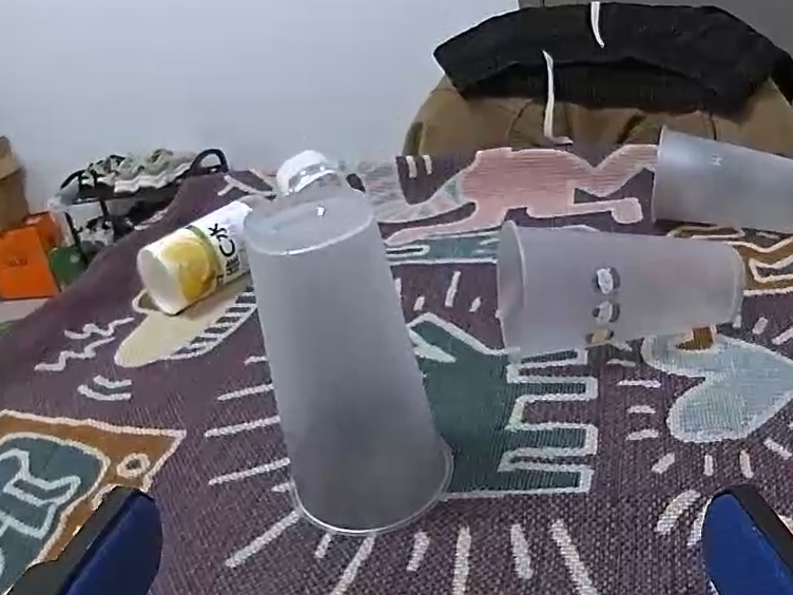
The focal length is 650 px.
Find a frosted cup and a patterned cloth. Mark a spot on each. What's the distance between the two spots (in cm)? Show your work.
Frosted cup: at (346, 367), depth ~ 27.5 cm
Patterned cloth: at (631, 531), depth ~ 27.9 cm
Difference across the image ~ 15.1 cm
Depth difference = 27.9 - 27.5 = 0.4 cm
Total distance = sqrt(difference across the image**2 + depth difference**2) = sqrt(15.1**2 + 0.4**2) = 15.1 cm
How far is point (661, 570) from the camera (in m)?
0.26
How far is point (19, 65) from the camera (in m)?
2.08
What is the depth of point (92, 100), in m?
2.12
